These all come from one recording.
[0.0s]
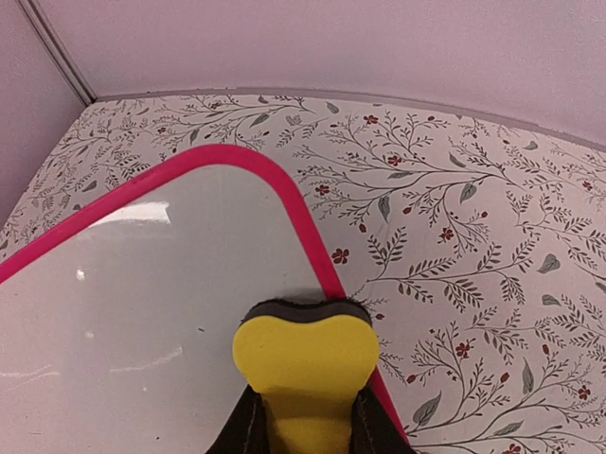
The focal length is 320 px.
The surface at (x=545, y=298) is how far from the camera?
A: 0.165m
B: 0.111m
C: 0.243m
C
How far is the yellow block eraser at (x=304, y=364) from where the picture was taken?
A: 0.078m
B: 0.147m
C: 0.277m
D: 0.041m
A
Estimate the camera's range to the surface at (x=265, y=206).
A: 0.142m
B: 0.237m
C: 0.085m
C
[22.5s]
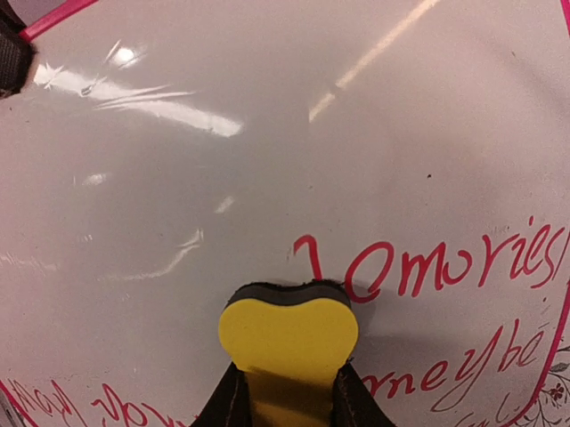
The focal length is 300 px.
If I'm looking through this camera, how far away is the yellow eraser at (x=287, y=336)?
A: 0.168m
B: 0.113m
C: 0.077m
C
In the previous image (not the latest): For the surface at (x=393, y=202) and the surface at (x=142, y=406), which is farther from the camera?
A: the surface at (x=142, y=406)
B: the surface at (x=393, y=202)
B
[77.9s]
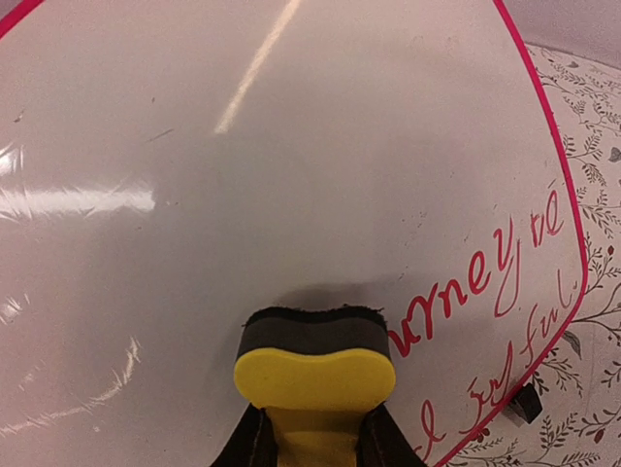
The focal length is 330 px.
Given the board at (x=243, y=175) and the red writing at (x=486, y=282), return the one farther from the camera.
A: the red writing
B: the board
A
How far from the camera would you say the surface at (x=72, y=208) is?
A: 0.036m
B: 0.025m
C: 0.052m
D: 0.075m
D
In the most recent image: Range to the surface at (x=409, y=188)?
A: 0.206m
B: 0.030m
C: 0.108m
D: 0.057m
C
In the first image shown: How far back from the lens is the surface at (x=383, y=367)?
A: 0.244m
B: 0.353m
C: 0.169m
A
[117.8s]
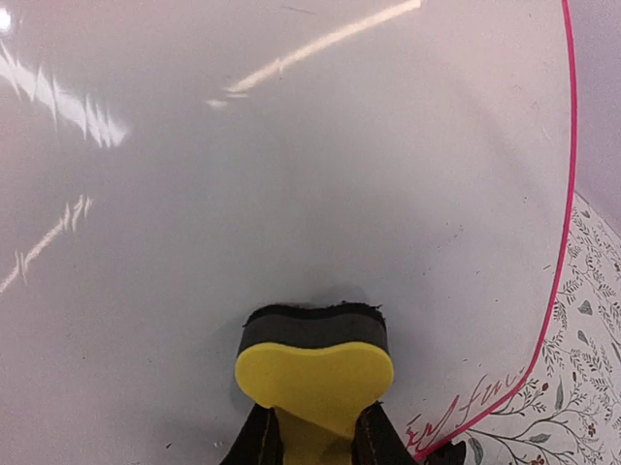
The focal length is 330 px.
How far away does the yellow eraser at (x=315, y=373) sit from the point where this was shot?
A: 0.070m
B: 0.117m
A
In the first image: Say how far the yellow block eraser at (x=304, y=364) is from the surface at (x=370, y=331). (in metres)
0.019m
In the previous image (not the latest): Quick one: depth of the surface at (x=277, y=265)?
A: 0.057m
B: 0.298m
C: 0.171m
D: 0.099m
D
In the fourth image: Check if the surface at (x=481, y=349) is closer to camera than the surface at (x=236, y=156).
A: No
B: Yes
A
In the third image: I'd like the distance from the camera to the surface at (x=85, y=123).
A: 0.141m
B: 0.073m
B
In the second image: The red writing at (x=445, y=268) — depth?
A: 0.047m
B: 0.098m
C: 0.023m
B
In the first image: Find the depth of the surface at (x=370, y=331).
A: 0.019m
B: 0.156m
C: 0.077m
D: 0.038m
C
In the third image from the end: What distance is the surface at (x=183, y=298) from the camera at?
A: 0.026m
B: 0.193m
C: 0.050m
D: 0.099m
D
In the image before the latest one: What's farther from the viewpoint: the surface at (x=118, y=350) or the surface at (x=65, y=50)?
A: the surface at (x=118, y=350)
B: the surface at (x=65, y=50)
A
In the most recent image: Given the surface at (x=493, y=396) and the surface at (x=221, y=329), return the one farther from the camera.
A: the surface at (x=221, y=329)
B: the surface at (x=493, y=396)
B
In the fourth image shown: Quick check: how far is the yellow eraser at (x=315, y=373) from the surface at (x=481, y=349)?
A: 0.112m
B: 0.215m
A
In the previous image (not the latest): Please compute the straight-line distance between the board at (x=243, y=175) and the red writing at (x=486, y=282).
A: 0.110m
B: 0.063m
A
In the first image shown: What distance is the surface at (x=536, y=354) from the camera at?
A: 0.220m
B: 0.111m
A
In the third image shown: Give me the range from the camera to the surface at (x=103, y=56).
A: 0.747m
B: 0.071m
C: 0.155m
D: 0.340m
B
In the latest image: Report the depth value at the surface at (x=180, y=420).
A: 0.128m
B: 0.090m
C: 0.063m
B
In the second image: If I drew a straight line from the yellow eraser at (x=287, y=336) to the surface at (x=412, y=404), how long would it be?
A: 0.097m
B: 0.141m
A
